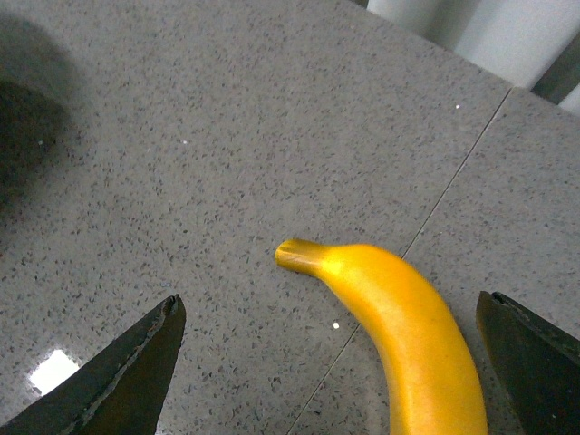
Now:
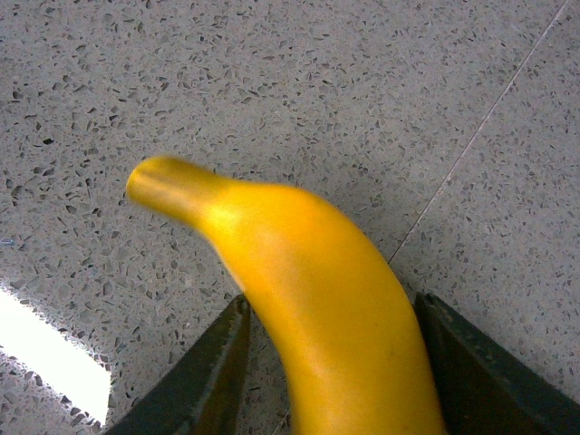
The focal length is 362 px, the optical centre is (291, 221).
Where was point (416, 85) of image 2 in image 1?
[394, 175]
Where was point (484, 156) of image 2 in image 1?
[447, 214]
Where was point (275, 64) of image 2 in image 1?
[303, 175]
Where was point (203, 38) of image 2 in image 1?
[260, 167]
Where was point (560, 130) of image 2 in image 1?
[505, 190]
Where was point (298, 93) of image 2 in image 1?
[318, 190]
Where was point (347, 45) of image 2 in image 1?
[346, 158]
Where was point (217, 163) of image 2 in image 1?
[272, 235]
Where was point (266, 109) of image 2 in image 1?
[299, 201]
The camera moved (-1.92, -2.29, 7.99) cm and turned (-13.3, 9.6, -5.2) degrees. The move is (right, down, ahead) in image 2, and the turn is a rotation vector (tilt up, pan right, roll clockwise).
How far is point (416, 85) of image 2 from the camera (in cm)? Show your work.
Match in image 1: (394, 175)
Lens distortion: small
Without the rotation = (394, 175) rotated by (13.3, -9.6, 5.2) degrees = (342, 96)
Shift in x = 342 - 416 = -74 px
Pixels from centre = 342 - 291 = 51 px
Depth = (focal length × move right - pixels from centre × move ahead) / shift = (362 × (-1.92) - 51 × 7.99) / (-74) = (-695.04 - 407.49) / (-74) = -1102.53 / (-74) = 14.9 cm
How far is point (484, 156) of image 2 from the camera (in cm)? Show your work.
Match in image 1: (447, 214)
Lens distortion: small
Without the rotation = (447, 214) rotated by (13.3, -9.6, 5.2) degrees = (386, 142)
Shift in x = 386 - 484 = -98 px
Pixels from centre = 386 - 291 = 95 px
Depth = (focal length × move right - pixels from centre × move ahead) / shift = (362 × (-1.92) - 95 × 7.99) / (-98) = (-695.04 - 759.05) / (-98) = -1454.09 / (-98) = 14.8 cm
